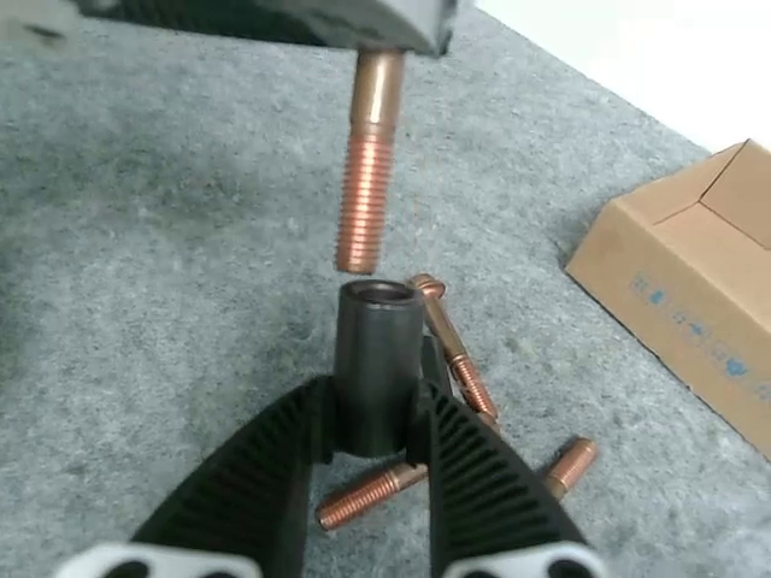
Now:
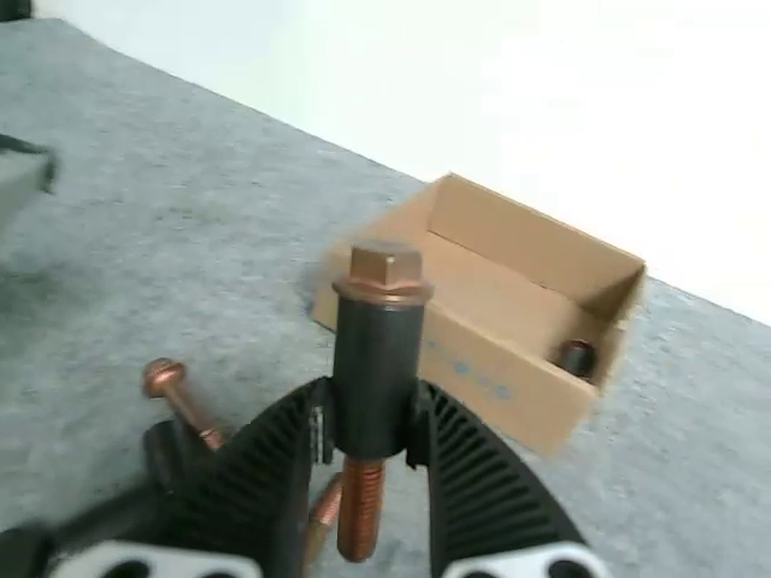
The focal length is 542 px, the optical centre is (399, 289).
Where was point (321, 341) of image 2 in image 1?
[567, 295]
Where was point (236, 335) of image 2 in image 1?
[488, 269]
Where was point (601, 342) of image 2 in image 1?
out of view
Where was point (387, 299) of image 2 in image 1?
moved
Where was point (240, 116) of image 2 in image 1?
[507, 39]
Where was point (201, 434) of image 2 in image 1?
[455, 358]
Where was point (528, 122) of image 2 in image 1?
out of view
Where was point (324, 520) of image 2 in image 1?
[563, 480]
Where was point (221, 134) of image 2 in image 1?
[487, 56]
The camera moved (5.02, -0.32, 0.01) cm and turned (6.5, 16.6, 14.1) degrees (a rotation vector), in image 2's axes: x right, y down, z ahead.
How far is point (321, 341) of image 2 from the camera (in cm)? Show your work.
In image 1: (567, 295)
Lens distortion: small
Corrected for the turn = (567, 295) rotated by (-6.5, -16.6, -14.1) degrees = (411, 334)
Shift in x = 411 - 321 = 90 px
Pixels from centre = 411 - 399 = 12 px
Depth = (focal length * move right - pixels from centre * move ahead) / shift = (542 * 5.02 - 12 * 0.01) / 90 = (2720.84 - 0.12) / 90 = 2720.72 / 90 = 30.2 cm
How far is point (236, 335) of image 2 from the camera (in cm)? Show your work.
In image 1: (488, 269)
Lens distortion: small
Corrected for the turn = (488, 269) rotated by (-6.5, -16.6, -14.1) degrees = (331, 329)
Shift in x = 331 - 236 = 95 px
Pixels from centre = 331 - 399 = -68 px
Depth = (focal length * move right - pixels from centre * move ahead) / shift = (542 * 5.02 - (-68) * 0.01) / 95 = (2720.84 - (-0.68)) / 95 = 2721.52 / 95 = 28.6 cm
